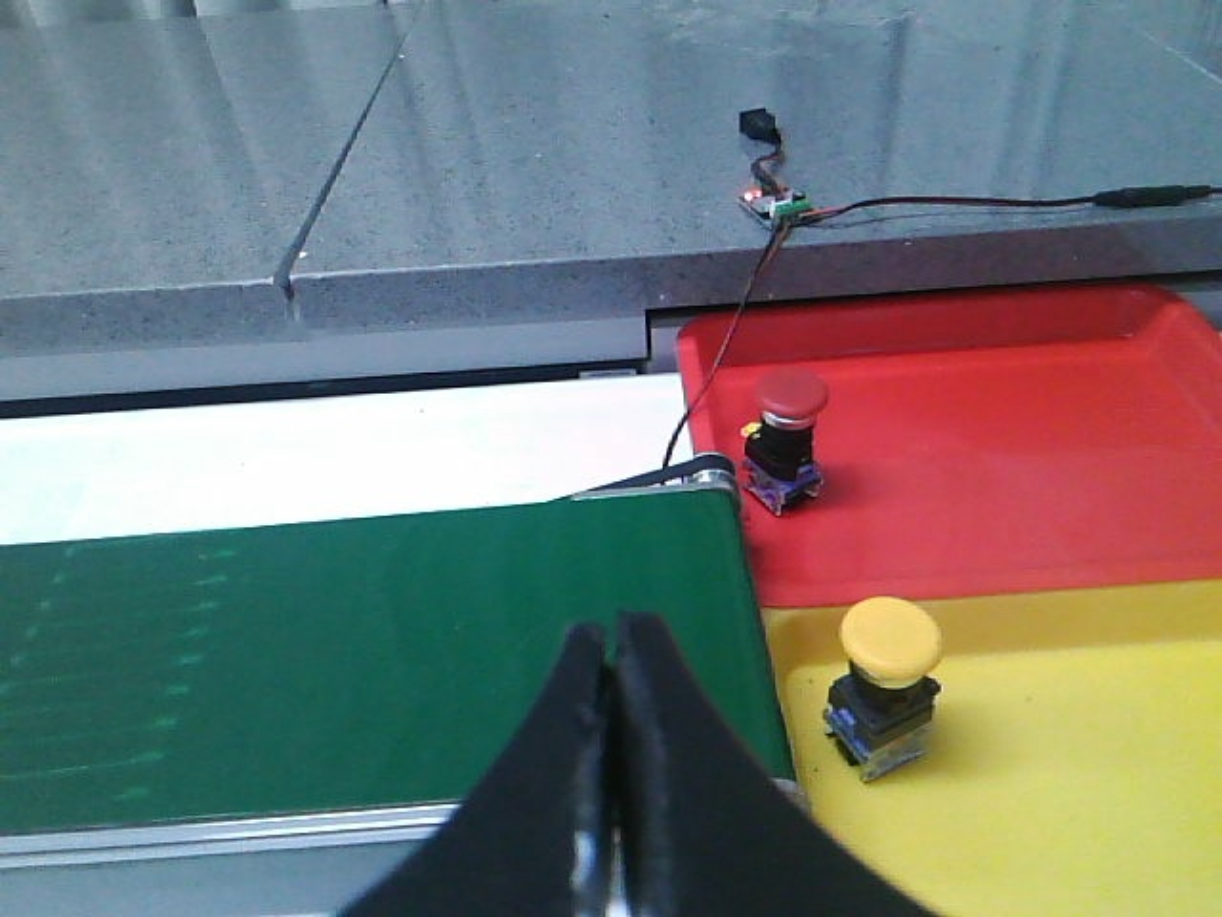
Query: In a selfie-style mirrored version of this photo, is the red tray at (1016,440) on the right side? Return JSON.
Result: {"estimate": "no"}
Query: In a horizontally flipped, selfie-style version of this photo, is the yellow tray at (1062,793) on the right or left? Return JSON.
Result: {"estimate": "left"}
